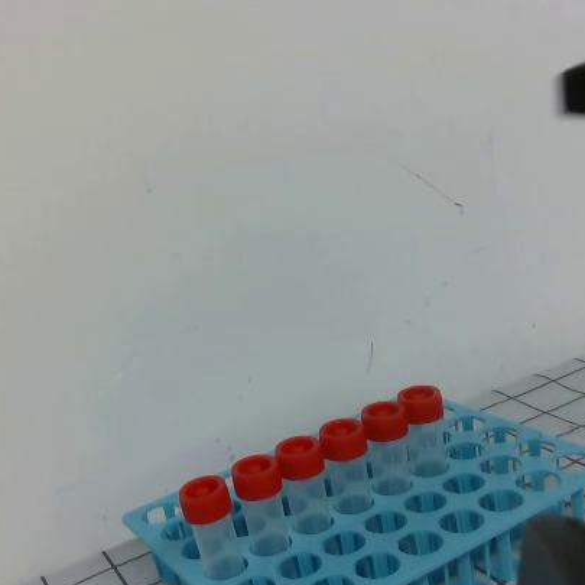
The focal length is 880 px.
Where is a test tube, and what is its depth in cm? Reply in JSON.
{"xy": [205, 497], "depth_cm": 50.9}
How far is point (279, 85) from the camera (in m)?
0.664
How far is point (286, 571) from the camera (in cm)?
53.0
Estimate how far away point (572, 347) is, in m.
0.866
